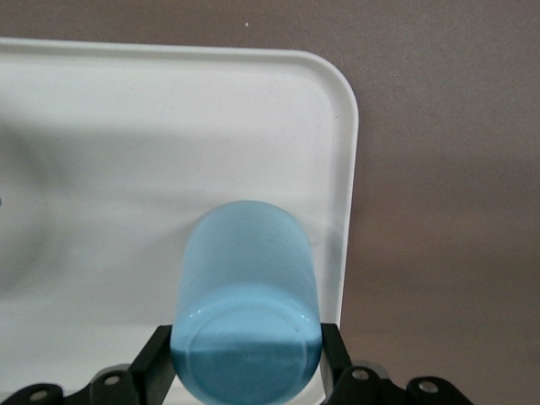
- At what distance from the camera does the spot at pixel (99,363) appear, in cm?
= 21.8
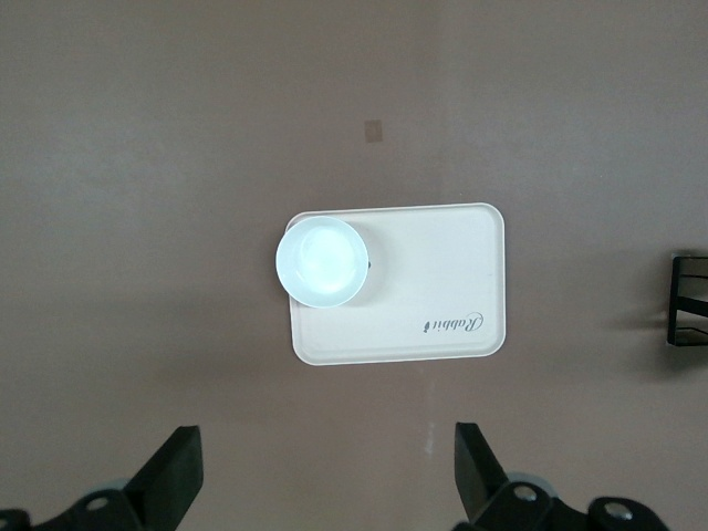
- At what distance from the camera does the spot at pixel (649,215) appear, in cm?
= 60.4
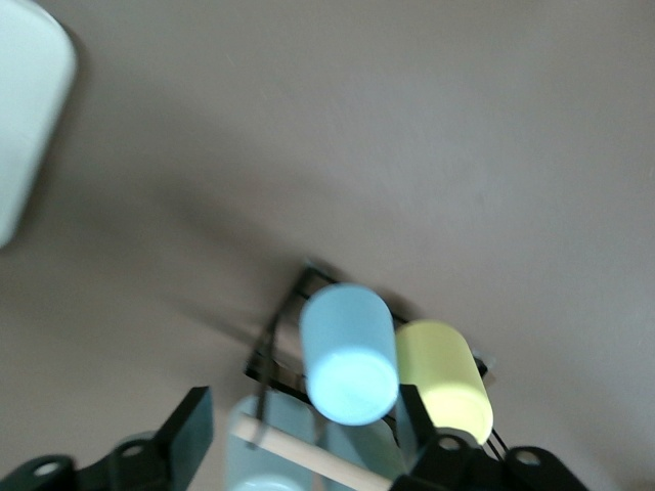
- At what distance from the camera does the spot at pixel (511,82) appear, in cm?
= 36.3
